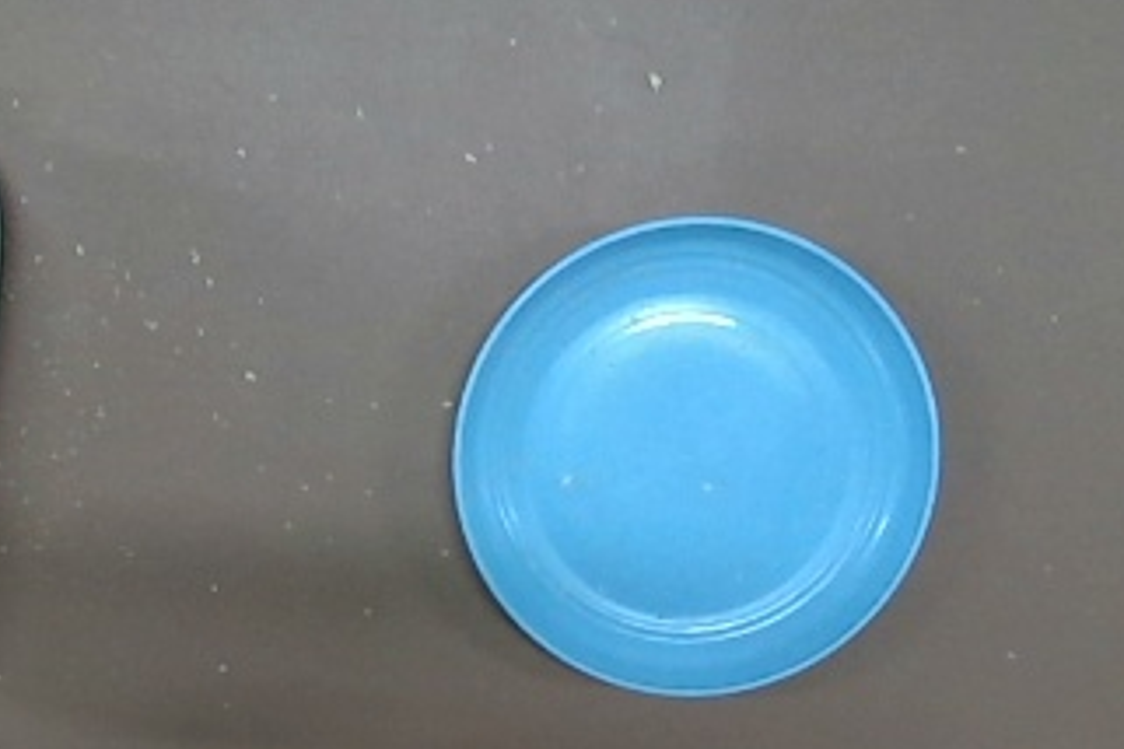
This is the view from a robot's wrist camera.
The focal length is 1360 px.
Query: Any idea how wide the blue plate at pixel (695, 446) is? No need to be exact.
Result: It's about 20cm across.
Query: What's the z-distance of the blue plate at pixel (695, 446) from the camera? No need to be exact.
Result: 57cm or so.
